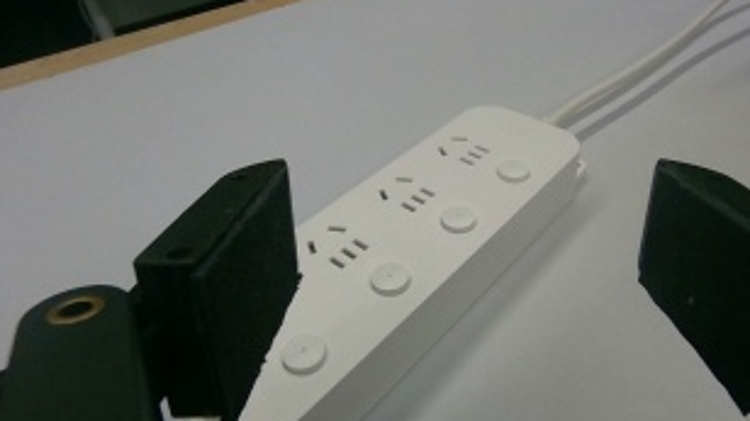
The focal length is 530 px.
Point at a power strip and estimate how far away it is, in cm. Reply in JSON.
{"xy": [412, 242], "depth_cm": 21.2}
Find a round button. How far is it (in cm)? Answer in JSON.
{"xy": [305, 346], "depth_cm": 17.4}
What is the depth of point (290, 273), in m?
0.10
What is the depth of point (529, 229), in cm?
24.0
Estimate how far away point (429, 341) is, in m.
0.20
